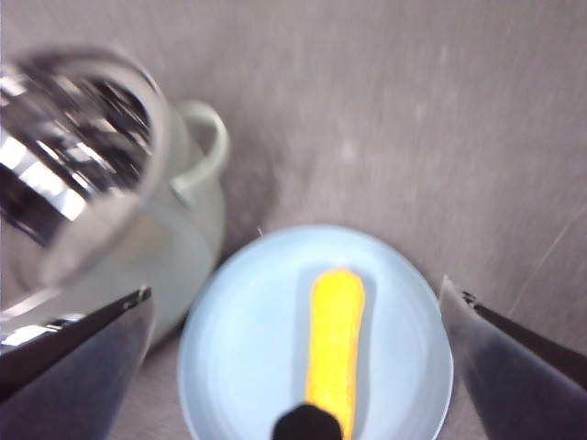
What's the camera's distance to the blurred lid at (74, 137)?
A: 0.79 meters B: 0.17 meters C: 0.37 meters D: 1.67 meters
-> C
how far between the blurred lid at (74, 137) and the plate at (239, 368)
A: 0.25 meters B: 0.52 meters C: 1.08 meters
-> A
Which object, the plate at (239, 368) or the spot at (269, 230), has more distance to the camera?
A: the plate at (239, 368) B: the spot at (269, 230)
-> B
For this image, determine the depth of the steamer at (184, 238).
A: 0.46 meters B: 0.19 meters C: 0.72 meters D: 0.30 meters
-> D
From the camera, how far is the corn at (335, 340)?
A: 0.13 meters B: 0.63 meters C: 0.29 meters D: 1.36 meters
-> C
